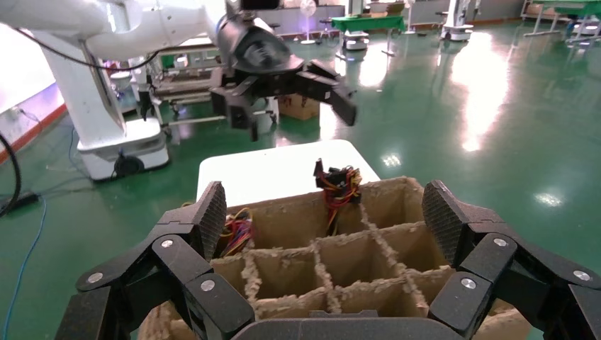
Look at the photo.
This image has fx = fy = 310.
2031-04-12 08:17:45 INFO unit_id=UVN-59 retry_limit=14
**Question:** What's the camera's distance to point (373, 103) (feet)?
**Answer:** 11.7

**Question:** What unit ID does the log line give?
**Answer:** The unit ID in the log line is UVN-59.

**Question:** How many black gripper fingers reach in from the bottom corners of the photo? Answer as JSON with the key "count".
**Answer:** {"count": 2}

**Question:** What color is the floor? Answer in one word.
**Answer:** Green

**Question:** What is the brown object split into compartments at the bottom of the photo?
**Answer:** A divided cardboard box

